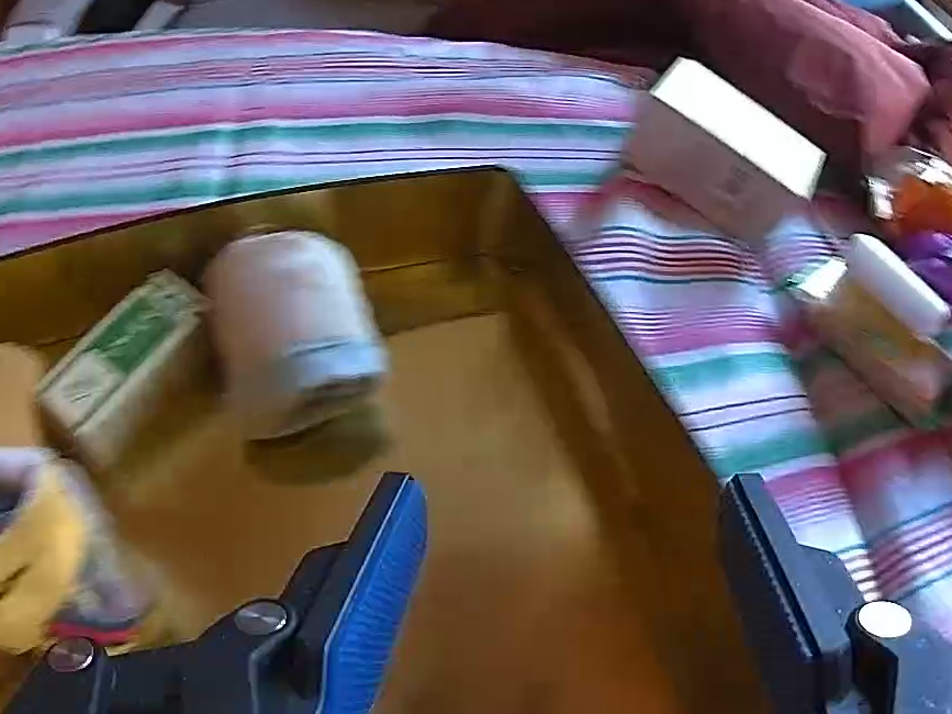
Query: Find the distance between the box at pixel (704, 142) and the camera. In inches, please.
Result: ~13.5 in
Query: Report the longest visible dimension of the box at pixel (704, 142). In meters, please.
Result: ~0.100 m
